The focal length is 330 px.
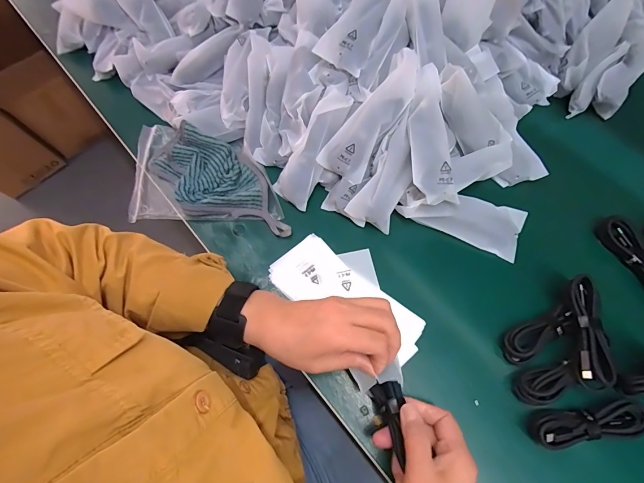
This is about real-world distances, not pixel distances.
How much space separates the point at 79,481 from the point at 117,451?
0.017 m

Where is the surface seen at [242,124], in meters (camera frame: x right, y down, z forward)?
(-0.110, -0.162, 0.463)

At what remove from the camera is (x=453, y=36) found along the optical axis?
415 mm

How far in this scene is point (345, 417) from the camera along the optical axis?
342mm

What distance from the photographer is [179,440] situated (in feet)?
0.617

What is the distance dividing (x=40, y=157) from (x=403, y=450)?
1.665m

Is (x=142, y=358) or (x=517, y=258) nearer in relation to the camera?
(x=142, y=358)

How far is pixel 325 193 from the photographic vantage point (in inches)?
17.30

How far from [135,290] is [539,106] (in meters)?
0.585

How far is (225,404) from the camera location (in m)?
0.227

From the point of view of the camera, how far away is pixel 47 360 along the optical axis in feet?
0.584

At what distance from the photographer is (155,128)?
489 millimetres

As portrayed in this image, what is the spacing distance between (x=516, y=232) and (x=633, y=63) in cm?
32.6

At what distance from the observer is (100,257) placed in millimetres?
297

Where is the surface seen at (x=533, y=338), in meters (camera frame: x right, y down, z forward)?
(0.229, 0.106, 0.361)

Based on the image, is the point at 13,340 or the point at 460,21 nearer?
the point at 13,340

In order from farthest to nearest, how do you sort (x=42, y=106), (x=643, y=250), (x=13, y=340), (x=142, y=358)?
1. (x=42, y=106)
2. (x=643, y=250)
3. (x=142, y=358)
4. (x=13, y=340)

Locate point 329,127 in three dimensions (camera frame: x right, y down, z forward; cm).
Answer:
(0.9, -14.0, 41.0)

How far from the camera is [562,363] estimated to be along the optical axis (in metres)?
0.344

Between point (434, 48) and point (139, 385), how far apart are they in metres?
0.451

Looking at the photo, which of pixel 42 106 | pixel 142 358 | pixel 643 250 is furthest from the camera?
pixel 42 106

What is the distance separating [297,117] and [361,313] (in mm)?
265

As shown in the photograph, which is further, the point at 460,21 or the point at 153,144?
the point at 153,144
